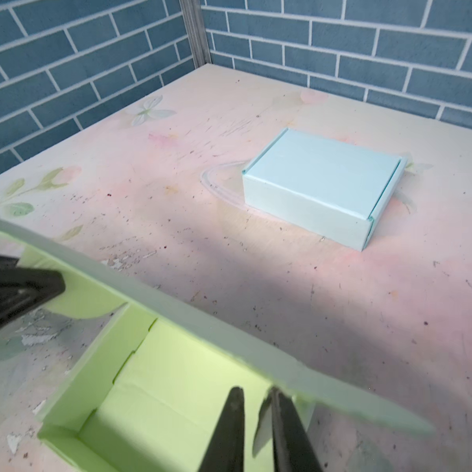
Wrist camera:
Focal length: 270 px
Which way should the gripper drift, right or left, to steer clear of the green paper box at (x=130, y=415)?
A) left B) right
B)
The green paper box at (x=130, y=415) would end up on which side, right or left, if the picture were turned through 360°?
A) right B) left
B)
